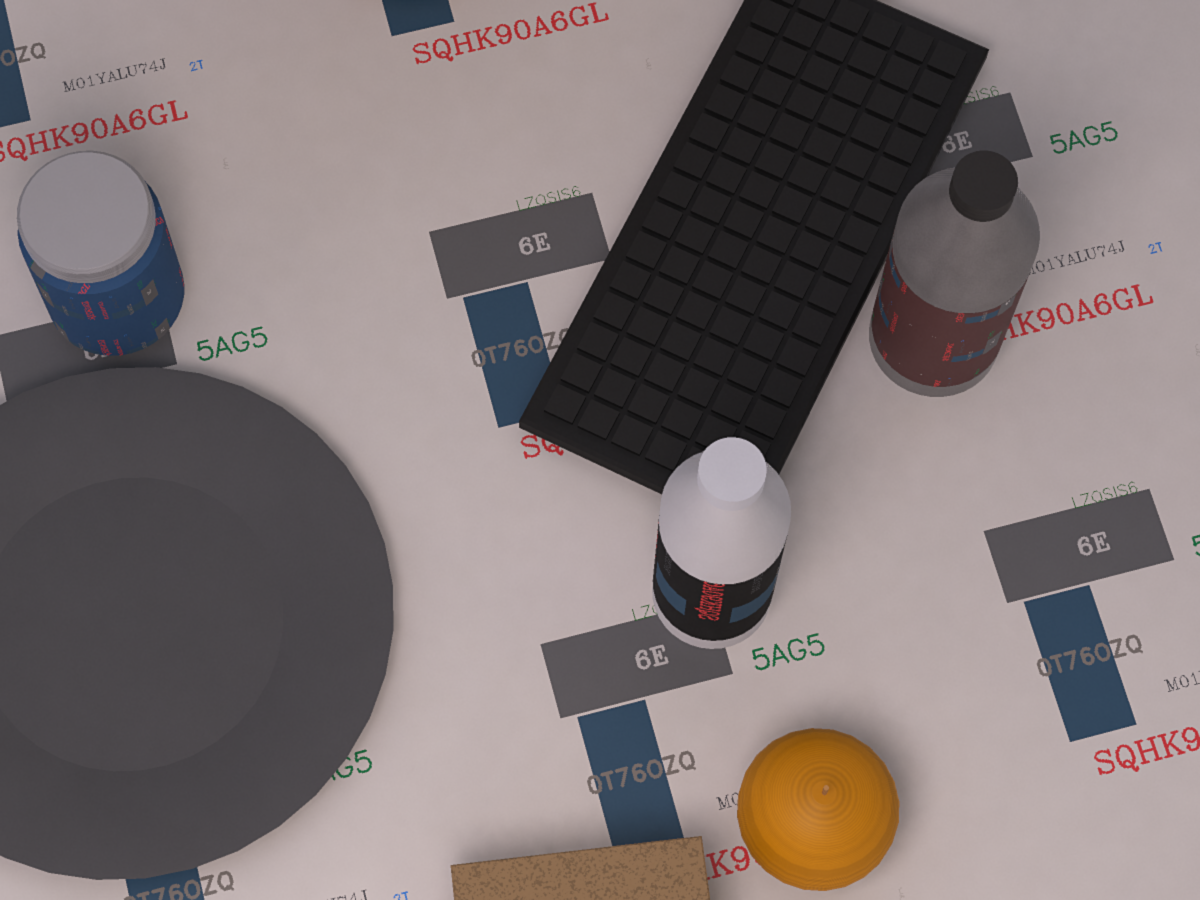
From where the picture was taken, the plate @ <175, 621> is about 1.4 m away.
